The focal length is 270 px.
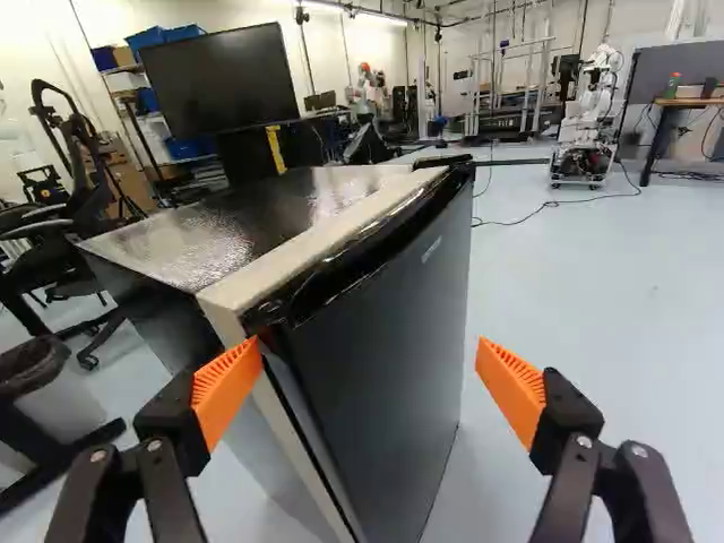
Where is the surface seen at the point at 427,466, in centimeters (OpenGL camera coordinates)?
(10.9, -37.5, -55.0)

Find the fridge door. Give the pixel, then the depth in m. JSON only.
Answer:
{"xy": [395, 351], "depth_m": 0.303}

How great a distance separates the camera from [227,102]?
2.660 m

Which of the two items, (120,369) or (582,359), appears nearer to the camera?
(582,359)

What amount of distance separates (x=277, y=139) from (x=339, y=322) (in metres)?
4.650

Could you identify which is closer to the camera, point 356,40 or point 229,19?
point 229,19

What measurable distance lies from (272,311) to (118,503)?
0.102 m

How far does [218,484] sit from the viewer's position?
0.796 m

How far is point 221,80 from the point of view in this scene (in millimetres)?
2465

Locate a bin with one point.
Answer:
[51,385]

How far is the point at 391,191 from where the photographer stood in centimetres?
36.0

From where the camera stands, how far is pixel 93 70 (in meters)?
2.976

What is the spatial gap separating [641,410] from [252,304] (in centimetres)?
121.7

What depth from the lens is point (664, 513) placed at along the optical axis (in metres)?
0.077

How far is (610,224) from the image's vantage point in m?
1.994

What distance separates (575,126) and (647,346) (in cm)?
240.7

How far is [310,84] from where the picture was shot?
222.46 inches

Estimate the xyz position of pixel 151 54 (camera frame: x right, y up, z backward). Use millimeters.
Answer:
(-1889, 1941, -2196)

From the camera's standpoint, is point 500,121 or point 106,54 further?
point 500,121
